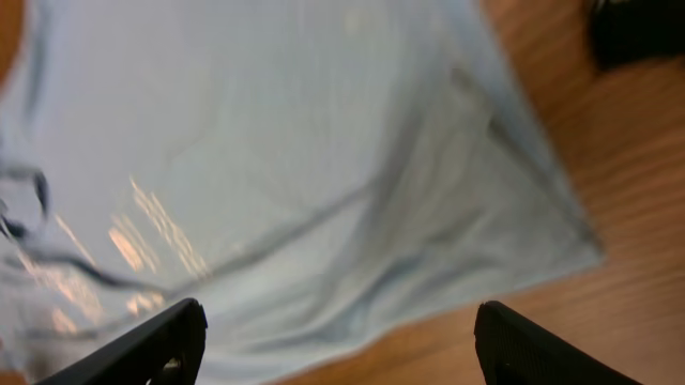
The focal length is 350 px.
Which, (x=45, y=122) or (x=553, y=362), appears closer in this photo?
(x=553, y=362)

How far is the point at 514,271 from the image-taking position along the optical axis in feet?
0.697

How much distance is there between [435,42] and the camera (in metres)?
0.186

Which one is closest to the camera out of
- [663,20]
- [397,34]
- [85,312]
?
[663,20]

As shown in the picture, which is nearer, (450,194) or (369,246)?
(450,194)

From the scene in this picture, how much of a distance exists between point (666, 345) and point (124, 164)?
1.309 ft

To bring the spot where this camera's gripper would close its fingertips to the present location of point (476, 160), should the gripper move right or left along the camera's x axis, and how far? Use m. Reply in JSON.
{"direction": "right", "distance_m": 0.079}

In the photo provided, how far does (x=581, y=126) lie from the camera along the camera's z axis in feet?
0.579

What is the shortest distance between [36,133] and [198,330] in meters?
0.345

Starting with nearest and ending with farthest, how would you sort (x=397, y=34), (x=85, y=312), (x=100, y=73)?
(x=397, y=34), (x=100, y=73), (x=85, y=312)

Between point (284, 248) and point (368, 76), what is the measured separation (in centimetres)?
14.1

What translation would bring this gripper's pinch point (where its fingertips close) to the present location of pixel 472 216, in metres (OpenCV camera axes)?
(0.081, -0.019, 0.115)

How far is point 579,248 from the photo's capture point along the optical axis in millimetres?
196

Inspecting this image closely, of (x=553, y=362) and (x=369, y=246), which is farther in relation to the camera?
(x=369, y=246)

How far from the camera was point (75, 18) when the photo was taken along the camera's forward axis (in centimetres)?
26.2

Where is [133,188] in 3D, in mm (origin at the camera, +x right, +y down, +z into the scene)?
(-180, -2, 301)

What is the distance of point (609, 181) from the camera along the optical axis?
0.180 m

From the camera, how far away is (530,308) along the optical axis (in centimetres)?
21.7

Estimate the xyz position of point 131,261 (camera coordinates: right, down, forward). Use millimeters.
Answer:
(-202, 68, 334)

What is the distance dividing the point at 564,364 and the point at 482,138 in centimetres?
15.2

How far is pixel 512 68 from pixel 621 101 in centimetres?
5.3

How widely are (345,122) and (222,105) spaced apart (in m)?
0.092

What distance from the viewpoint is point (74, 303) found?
15.46 inches

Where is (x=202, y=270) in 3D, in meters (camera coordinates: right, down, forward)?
(-0.120, 0.069, 0.304)

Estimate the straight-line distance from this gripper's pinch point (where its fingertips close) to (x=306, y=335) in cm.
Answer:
21.2

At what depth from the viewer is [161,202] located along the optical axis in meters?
0.295

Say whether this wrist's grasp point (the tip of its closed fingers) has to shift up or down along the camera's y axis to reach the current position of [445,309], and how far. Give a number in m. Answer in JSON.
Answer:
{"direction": "down", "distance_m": 0.046}
